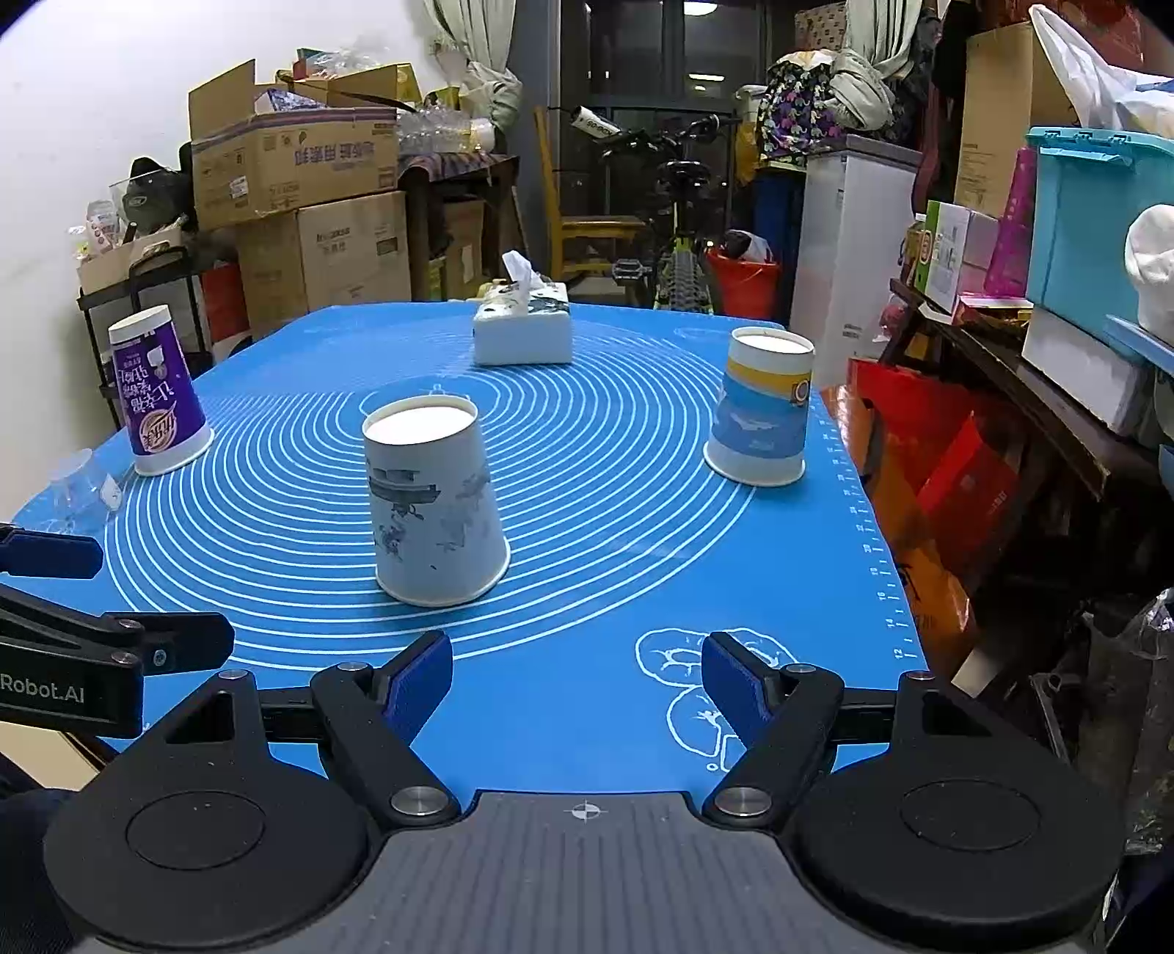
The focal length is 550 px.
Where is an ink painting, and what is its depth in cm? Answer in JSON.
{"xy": [434, 506], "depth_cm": 22.0}
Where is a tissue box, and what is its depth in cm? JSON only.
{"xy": [523, 330], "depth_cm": 47.5}
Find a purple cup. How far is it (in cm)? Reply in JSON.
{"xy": [155, 392], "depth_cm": 31.7}
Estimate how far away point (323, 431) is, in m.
0.392
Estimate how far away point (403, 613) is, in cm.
23.9
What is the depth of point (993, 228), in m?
0.660
